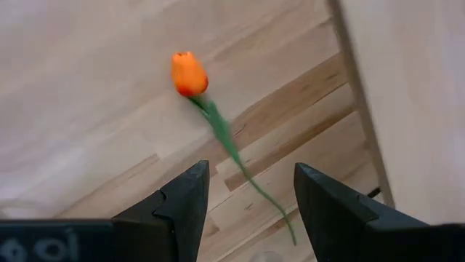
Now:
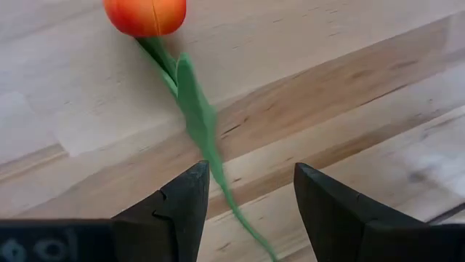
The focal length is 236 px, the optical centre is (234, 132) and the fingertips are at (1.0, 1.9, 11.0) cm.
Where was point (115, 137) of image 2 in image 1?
[182, 144]
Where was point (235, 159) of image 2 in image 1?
[244, 148]
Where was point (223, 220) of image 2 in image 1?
[245, 188]
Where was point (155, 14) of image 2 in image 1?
[196, 86]
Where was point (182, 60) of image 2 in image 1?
[210, 103]
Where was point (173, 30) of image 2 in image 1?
[204, 90]
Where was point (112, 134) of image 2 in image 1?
[180, 143]
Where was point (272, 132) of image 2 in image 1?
[262, 129]
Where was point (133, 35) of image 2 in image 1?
[187, 96]
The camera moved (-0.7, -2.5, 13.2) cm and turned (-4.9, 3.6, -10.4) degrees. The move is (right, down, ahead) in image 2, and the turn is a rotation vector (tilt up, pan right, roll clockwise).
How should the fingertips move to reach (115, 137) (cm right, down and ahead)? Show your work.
Match in image 1: (182, 144)
Lens distortion: small
Corrected for the turn = (182, 144) rotated by (4.9, -3.6, 10.4) degrees = (167, 113)
Shift in x = 167 - 115 = 52 px
Pixels from centre = 167 - 234 = -67 px
Depth = (focal length * move right - pixels from centre * move ahead) / shift = (236 * (-0.7) - (-67) * 13.2) / 52 = (-165.2 - (-884.4)) / 52 = 719.2 / 52 = 13.8 cm
Right of the camera = (x - centre x) * depth / focal length = (115 - 234) * 13.8 / 236 = -7.0 cm
Down from the camera = (y - centre y) * depth / focal length = (137 - 132) * 13.8 / 236 = 0.3 cm
From the fingertips = (right, down, depth) - fingertips = (-7.0, 0.3, 13.8) - (1.0, 1.9, 11.0) = (-8.0, -1.6, 2.8) cm
Between the fingers? no
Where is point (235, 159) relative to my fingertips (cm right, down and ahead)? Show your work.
Match in image 1: (244, 148)
Lens distortion: small
Corrected for the turn = (244, 148) rotated by (4.9, -3.6, 10.4) degrees = (228, 128)
Shift in y = 128 - 159 = -31 px
Pixels from centre = 128 - 132 = -4 px
Depth = (focal length * move down - pixels from centre * move ahead) / shift = (236 * (-2.5) - (-4) * 13.2) / (-31) = (-590 - (-52.8)) / (-31) = -537.2 / (-31) = 17.3 cm
Right of the camera = (x - centre x) * depth / focal length = (235 - 234) * 17.3 / 236 = 0.1 cm
Down from the camera = (y - centre y) * depth / focal length = (159 - 132) * 17.3 / 236 = 2.0 cm
From the fingertips = (right, down, depth) - fingertips = (0.1, 2.0, 17.3) - (1.0, 1.9, 11.0) = (-0.9, 0.1, 6.3) cm
Between the fingers? no
